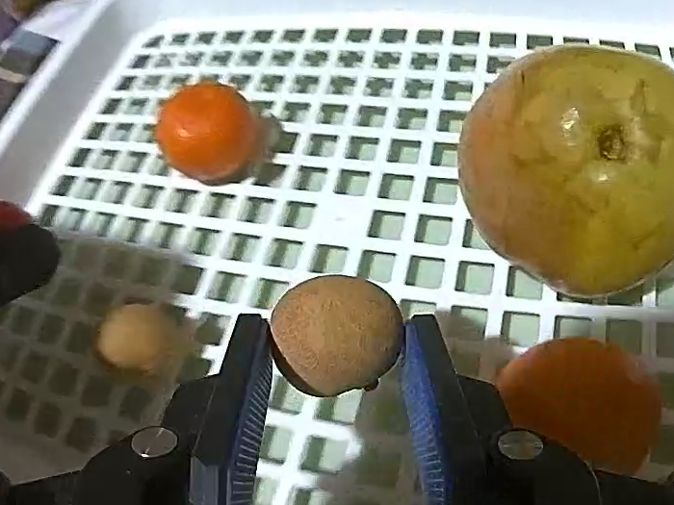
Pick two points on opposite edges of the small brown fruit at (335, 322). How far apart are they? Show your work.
Physical size ≈ 2.4 cm
Endpoints: (324, 275), (352, 390)
Apparent size = √((352 - 324)² + (390 - 275)²) = 118 px
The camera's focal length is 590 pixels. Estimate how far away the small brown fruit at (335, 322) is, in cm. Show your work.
Distance = focal length · physical size / apparent size = 590 · 2.4 / 118 = 12.0 cm
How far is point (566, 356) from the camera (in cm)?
11.8
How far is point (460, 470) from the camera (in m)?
0.073
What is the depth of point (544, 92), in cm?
12.5
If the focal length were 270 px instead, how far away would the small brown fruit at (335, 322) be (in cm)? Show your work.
Distance = focal length · physical size / apparent size = 270 · 2.4 / 118 = 5.5 cm
